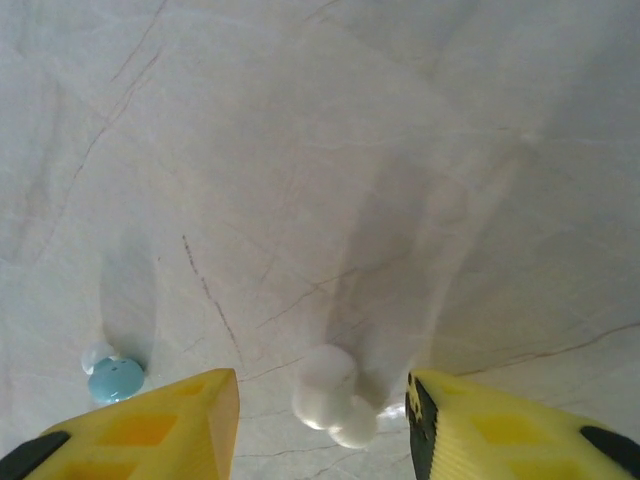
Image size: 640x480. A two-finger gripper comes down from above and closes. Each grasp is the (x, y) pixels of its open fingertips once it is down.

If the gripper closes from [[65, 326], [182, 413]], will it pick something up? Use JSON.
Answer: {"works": true}

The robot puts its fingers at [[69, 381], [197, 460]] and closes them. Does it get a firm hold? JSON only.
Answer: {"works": false, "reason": "misses"}

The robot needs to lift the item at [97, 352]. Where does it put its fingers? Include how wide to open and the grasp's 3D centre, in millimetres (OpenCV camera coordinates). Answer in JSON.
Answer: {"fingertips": [[118, 326], [120, 402]], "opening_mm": 36, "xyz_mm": [-74, 48, 148]}

